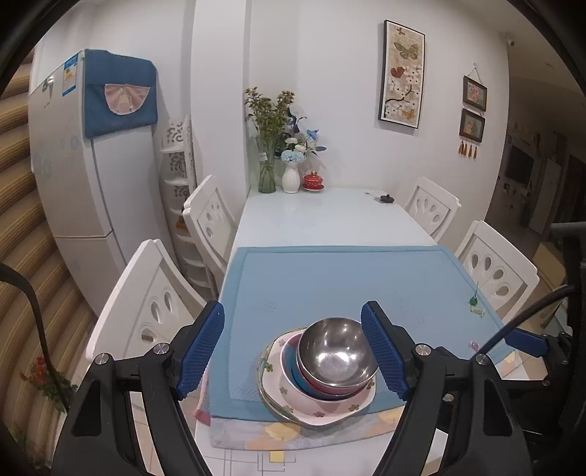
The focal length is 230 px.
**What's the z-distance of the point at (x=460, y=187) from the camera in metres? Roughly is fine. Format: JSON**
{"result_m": 1.10}

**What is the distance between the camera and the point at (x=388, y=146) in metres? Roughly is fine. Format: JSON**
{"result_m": 0.98}

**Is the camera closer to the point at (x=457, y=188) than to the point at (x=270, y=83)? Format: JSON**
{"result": false}

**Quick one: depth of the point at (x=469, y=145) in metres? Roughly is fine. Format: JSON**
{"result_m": 0.95}

